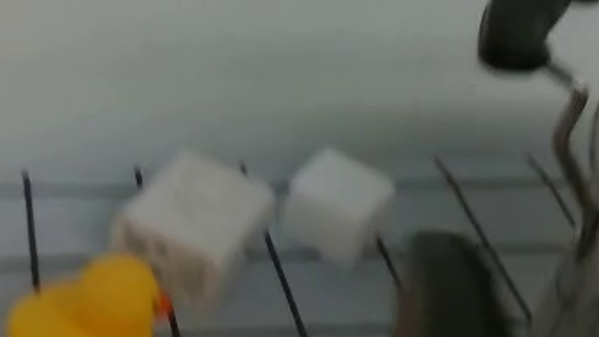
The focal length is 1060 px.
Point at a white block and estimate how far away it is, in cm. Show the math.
Position in the image: (201, 211)
Edges: (145, 189), (241, 256)
Apparent size = √((241 - 145)² + (256 - 189)²) = 117 px
Physical size ≈ 4.7 cm
Depth = focal length · physical size / apparent size = 1060 · 4.7 / 117 = 42.6 cm
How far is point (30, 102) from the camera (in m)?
0.468
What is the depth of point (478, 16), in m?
0.499
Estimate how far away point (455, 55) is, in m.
0.508
